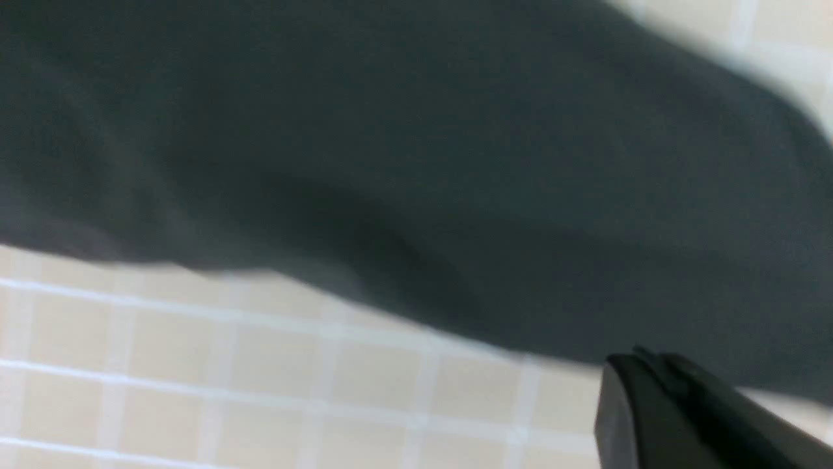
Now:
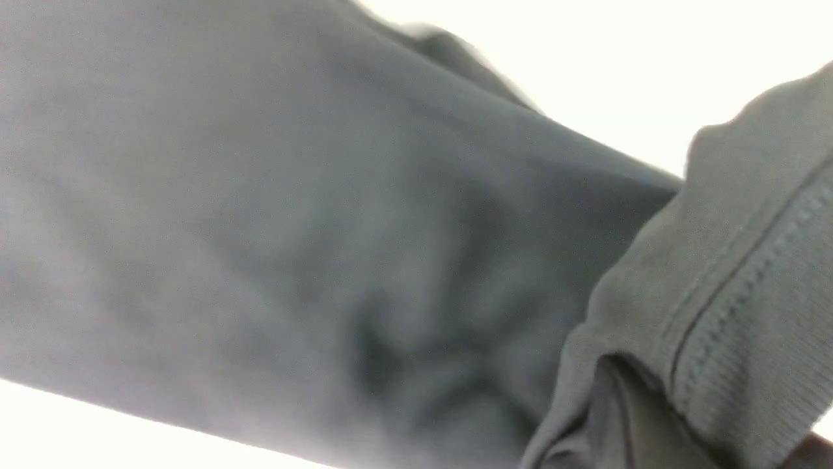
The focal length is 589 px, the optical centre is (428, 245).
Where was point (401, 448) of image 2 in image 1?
out of view
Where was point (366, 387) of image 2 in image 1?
out of view
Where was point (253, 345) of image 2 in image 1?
out of view
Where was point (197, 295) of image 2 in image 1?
out of view
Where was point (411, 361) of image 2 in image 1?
out of view
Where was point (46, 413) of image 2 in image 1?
out of view
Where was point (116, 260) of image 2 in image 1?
out of view
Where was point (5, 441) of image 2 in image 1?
out of view
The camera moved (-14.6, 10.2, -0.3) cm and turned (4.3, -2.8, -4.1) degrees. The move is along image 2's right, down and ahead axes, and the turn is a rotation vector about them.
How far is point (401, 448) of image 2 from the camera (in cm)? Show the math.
In image 1: out of view, so can't triangulate
Estimated depth: about 29.3 cm
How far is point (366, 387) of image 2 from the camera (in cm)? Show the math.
In image 1: out of view, so can't triangulate
Estimated depth: about 29.4 cm
